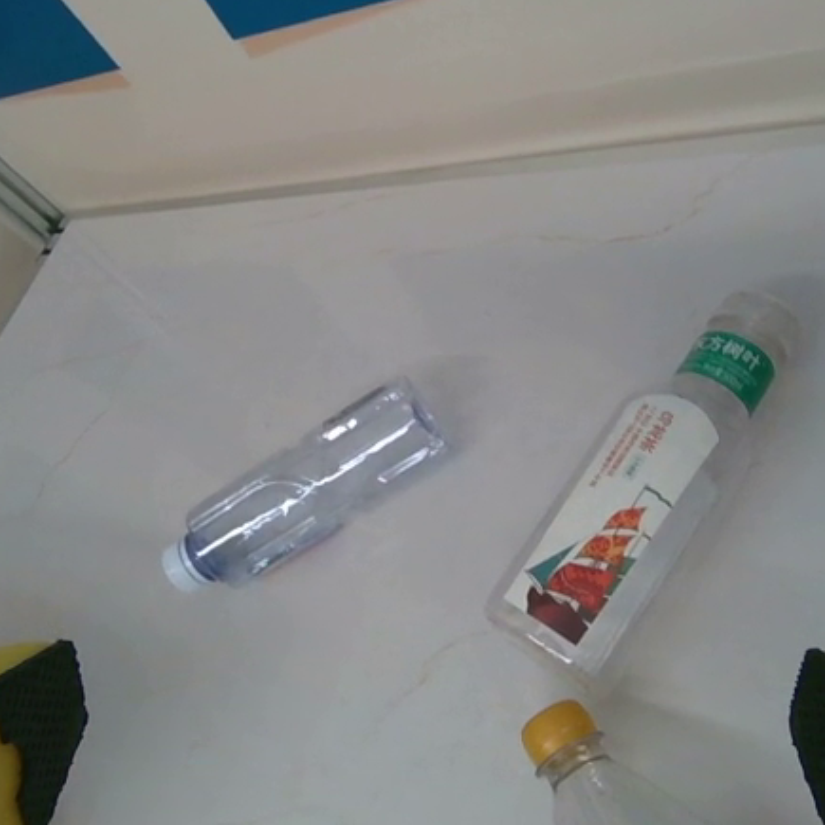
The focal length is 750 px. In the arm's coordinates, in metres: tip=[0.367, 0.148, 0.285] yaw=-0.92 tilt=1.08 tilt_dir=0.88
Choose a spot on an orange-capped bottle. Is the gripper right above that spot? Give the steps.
Orange-capped bottle: pixel (621, 795)
Spot straight below the gripper: (679, 818)
Gap right in the picture ≈ -0.021 m
Gap up in the picture ≈ 0.009 m
Picture right, in the arm's axes = (cos(yaw), sin(yaw)) = (cos(-0.92), sin(-0.92)) = (0.606, -0.796)
Picture up, in the arm's axes = (-sin(yaw), cos(yaw)) = (0.796, 0.606)
Move = gap right × picture right + gap up × picture up = -0.021 × (0.606, -0.796) + 0.009 × (0.796, 0.606) = (-0.006, 0.022) m
New position = tip + move = (0.367, 0.148) + (-0.006, 0.022) = (0.361, 0.170) m
Length of the move = √((-0.006)² + 0.022²) = 0.023 m
Lined up (within 0.02 m)? 0.023 ≥ 0.02, so no
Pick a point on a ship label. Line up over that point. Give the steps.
Ship label: pixel (640, 511)
Spot straight below the gripper: (679, 818)
Gap right in the picture ≈ 0.006 m (measured in the arm's xy plane; from this camera angle, the point appears left of the landing spot)
Gap up in the picture ≈ 0.112 m
Picture right, in the arm's axes = (cos(yaw), sin(yaw)) = (cos(-0.92), sin(-0.92)) = (0.606, -0.796)
Picture up, in the arm's axes = (-sin(yaw), cos(yaw)) = (0.796, 0.606)
Move = gap right × picture right + gap up × picture up = 0.006 × (0.606, -0.796) + 0.112 × (0.796, 0.606) = (0.093, 0.063) m
New position = tip + move = (0.367, 0.148) + (0.093, 0.063) = (0.460, 0.211) m
Length of the move = √(0.093² + 0.063²) = 0.112 m
Already lined up (within 0.02 m)? 0.112 ≥ 0.02, so no
